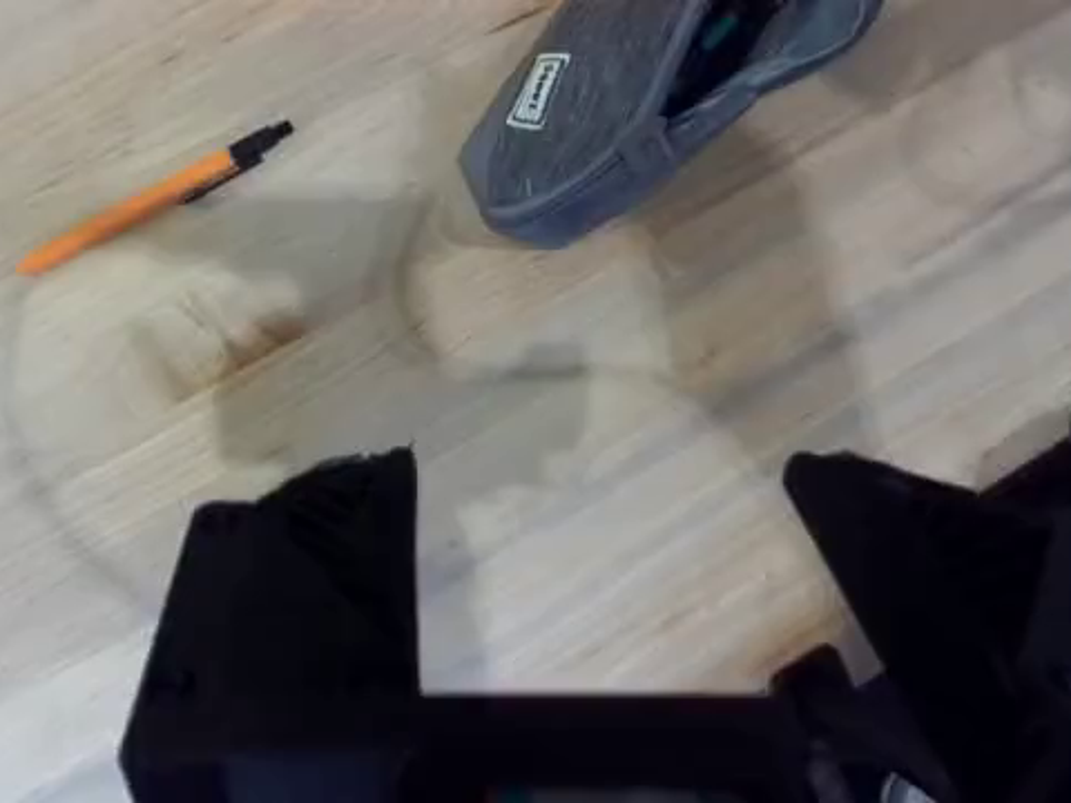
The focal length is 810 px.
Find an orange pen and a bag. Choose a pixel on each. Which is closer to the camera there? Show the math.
Orange pen: at (150, 199), depth ~ 39.4 cm
Bag: at (608, 123), depth ~ 35.2 cm
Comparison: 35.2 < 39.4
Answer: bag
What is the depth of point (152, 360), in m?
0.41
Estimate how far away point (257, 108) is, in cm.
40.1
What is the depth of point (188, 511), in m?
0.42
